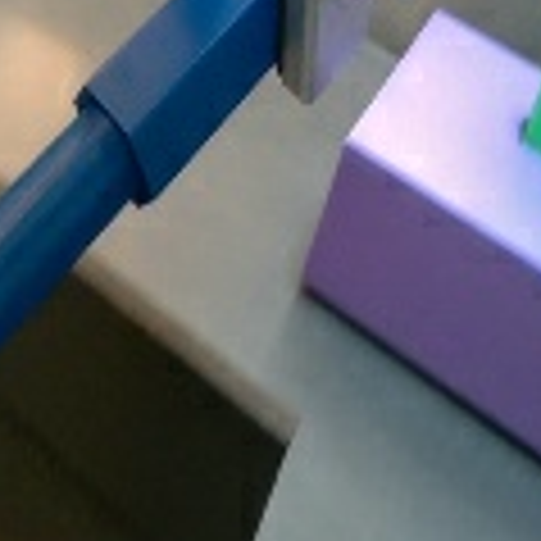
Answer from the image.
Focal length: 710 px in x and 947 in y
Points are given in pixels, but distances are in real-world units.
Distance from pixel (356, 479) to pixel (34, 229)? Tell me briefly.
The distance from pixel (34, 229) to pixel (356, 479) is 148 mm.
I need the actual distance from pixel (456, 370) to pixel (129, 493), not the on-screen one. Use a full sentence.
The segment joining pixel (456, 370) and pixel (129, 493) has a length of 143 mm.
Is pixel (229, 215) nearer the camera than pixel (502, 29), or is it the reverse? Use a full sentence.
Out of pixel (229, 215) and pixel (502, 29), closest to the camera is pixel (229, 215).
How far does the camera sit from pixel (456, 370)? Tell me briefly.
The depth at pixel (456, 370) is 276 mm.
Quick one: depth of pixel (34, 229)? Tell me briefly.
Pixel (34, 229) sits 114 mm from the camera.
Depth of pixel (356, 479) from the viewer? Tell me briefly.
The camera is separated from pixel (356, 479) by 235 mm.
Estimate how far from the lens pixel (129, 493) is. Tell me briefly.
Pixel (129, 493) is at a depth of 179 mm.
